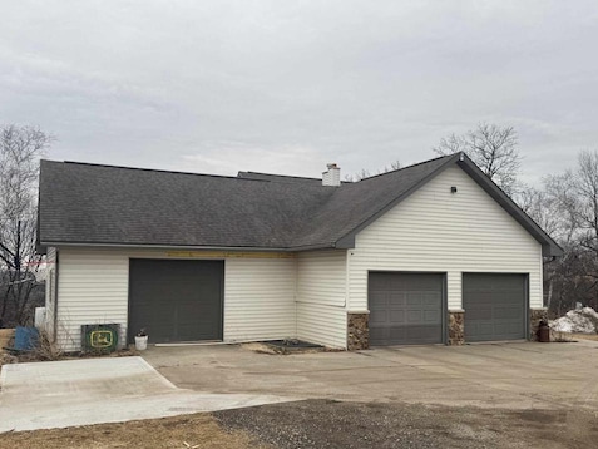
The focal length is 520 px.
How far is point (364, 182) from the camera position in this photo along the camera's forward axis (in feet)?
61.8

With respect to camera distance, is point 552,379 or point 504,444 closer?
point 504,444

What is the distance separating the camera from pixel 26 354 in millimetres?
12784

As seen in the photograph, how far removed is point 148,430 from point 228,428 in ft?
3.08

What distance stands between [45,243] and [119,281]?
2.17 metres

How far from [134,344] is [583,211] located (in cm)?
3423

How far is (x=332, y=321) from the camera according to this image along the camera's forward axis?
14386 millimetres

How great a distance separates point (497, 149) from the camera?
35097mm

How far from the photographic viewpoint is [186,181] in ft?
61.0

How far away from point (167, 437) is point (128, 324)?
888 cm

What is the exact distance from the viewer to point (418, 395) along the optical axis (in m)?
8.19

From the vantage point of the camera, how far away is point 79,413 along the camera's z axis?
7093 millimetres

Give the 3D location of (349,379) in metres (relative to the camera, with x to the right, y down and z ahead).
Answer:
(0.94, 2.89, 9.60)

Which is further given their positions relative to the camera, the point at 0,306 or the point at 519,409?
the point at 0,306

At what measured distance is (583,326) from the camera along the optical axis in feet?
65.9

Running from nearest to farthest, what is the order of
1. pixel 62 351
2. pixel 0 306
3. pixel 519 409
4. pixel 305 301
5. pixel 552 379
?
pixel 519 409
pixel 552 379
pixel 62 351
pixel 305 301
pixel 0 306

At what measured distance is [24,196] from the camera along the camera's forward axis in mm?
28378

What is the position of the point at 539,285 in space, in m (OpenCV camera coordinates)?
(7.78, 1.97, 16.65)

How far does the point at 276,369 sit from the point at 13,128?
2483 centimetres

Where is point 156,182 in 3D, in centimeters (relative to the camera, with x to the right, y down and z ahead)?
(-481, -140, 1783)

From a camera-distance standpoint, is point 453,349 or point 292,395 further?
point 453,349

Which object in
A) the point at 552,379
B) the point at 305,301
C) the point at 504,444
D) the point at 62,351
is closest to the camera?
the point at 504,444

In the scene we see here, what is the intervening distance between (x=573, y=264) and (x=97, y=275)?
34.3m
